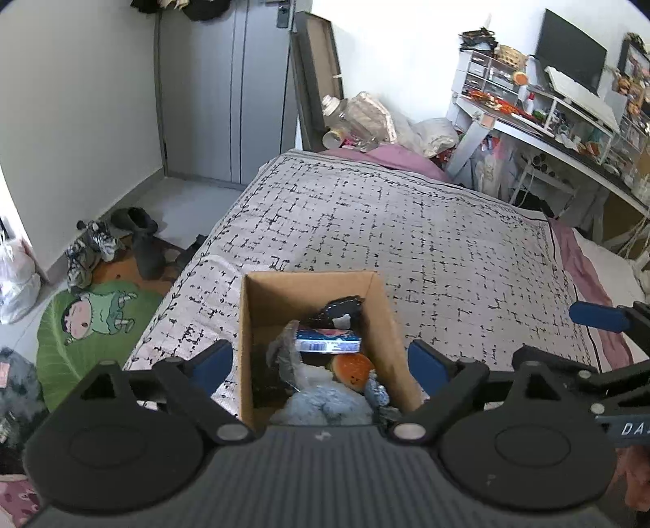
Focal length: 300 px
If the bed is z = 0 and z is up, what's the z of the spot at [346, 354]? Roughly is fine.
Its height is 0.03 metres.
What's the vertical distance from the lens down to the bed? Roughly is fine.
The camera is at 0.32 metres.
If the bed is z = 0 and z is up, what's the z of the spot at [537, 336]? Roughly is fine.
It's 0.00 metres up.
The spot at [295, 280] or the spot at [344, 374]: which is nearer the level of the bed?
It's the spot at [344, 374].
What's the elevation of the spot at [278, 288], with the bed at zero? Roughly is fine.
Its height is 0.06 metres.
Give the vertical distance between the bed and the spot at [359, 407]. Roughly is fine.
It's 0.06 metres up.
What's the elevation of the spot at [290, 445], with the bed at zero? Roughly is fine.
It's 0.26 metres up.
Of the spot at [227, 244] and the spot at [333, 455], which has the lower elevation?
The spot at [227, 244] is lower.
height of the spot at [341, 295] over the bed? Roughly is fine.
Its height is 0.05 metres.
